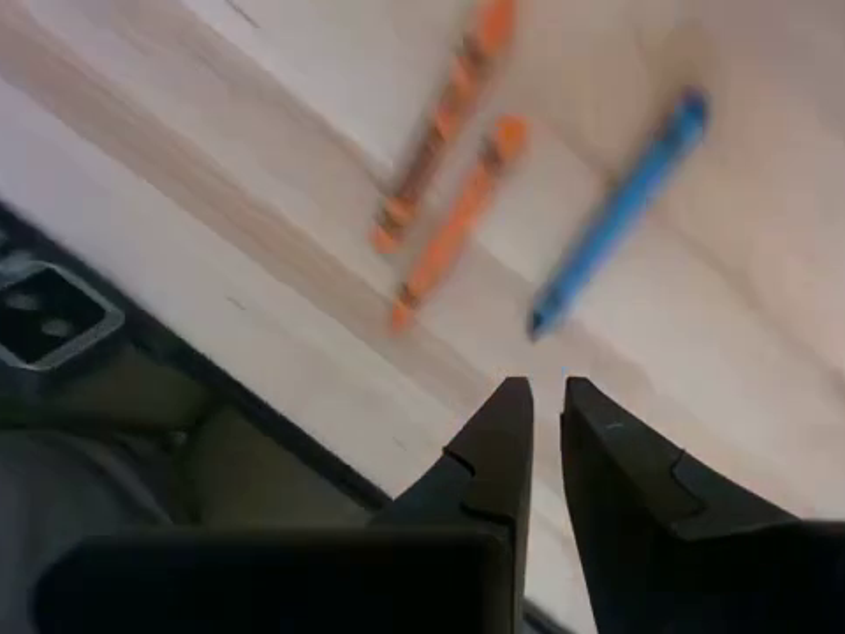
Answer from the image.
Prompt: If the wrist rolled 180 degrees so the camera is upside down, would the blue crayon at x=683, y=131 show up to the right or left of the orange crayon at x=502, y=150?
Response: left

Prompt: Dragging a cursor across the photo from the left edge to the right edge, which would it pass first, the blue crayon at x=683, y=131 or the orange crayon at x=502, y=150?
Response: the orange crayon

